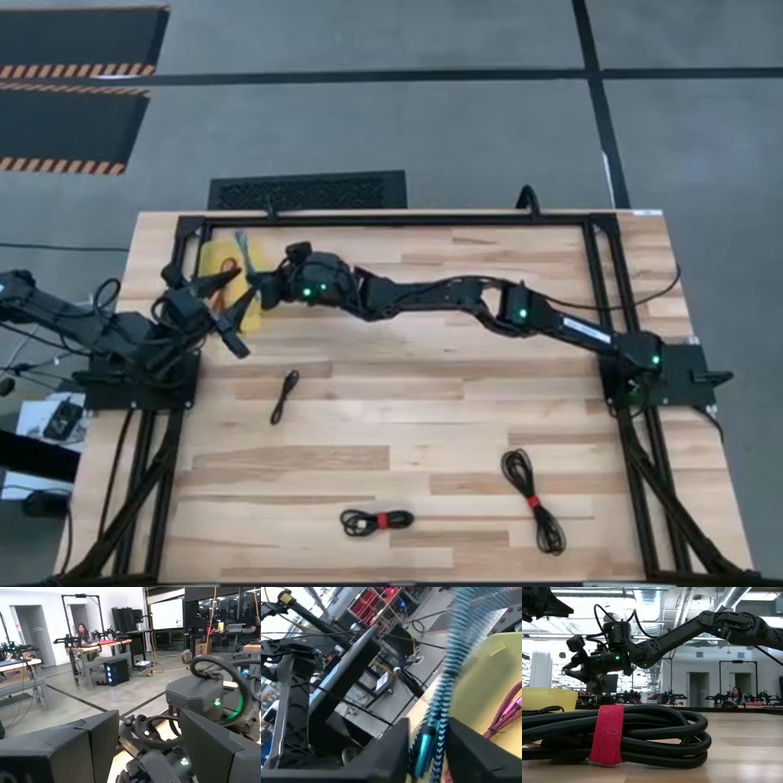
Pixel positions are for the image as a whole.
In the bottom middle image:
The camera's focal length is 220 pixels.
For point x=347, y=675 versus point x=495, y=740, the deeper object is point x=347, y=675.
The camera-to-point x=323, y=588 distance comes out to 3598 mm.
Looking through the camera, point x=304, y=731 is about 321 mm away.
